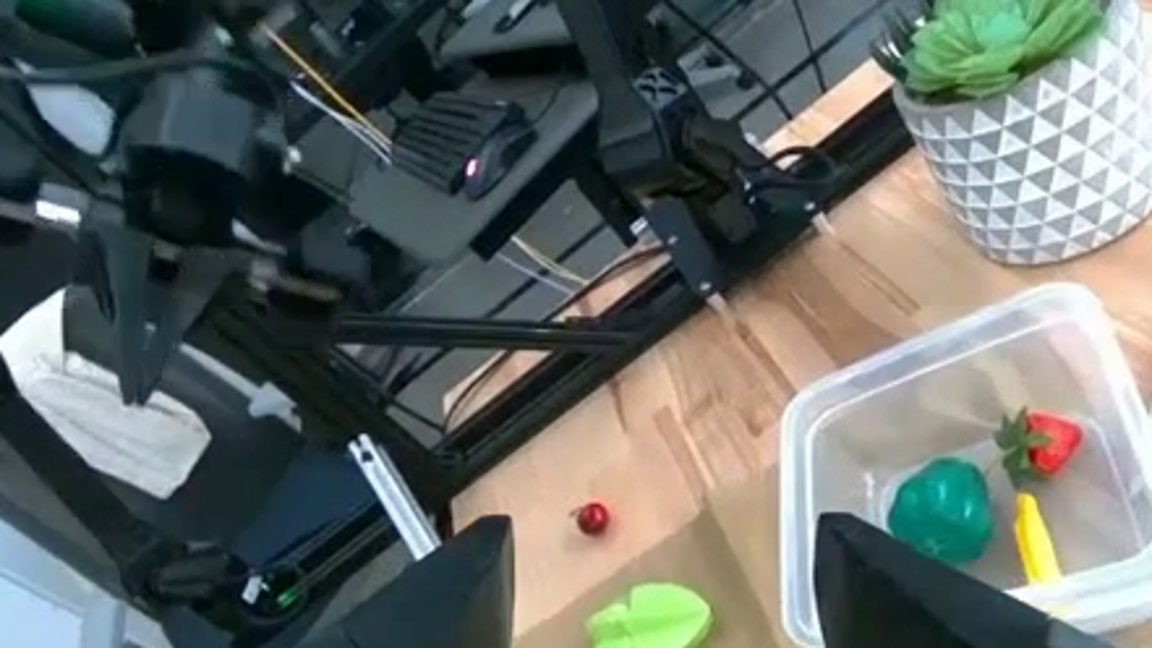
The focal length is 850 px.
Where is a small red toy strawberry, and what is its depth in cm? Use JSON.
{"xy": [1040, 437], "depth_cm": 41.2}
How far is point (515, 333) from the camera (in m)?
0.723
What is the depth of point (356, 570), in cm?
83.7
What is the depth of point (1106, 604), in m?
0.338
